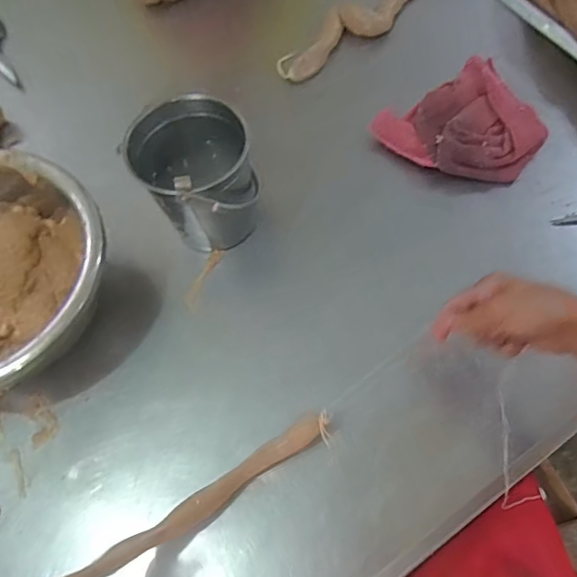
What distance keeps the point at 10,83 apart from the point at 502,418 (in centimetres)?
84.0

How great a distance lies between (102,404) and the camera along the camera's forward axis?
584mm

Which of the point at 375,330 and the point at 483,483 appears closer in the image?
the point at 483,483

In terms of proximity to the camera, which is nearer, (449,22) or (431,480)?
(431,480)

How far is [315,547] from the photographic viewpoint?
0.487m

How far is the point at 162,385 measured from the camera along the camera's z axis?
1.926ft

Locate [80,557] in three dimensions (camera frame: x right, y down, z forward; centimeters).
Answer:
(-20.9, 27.3, 50.5)

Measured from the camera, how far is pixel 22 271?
2.020 ft

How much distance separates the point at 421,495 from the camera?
1.653 ft

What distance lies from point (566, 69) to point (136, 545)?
850 millimetres

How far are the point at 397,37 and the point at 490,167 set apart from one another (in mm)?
299

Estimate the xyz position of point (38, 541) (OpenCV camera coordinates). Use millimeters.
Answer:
(-256, 262, 521)

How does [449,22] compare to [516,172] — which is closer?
[516,172]

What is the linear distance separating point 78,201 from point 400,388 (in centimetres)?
41.1

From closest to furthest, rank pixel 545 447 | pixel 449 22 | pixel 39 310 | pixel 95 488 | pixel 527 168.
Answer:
1. pixel 545 447
2. pixel 95 488
3. pixel 39 310
4. pixel 527 168
5. pixel 449 22

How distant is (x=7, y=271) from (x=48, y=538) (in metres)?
0.298

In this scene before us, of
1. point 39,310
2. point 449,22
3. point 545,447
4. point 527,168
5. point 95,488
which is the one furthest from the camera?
point 449,22

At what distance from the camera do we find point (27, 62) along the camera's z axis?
86.4 centimetres

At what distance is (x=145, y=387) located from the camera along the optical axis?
59.0 cm

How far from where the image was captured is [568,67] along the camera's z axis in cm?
75.9

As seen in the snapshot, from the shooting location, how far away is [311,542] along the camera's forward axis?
0.490 m

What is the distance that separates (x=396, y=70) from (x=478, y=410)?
530mm

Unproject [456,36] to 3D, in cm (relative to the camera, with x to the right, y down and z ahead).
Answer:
(26.4, -38.9, 80.5)
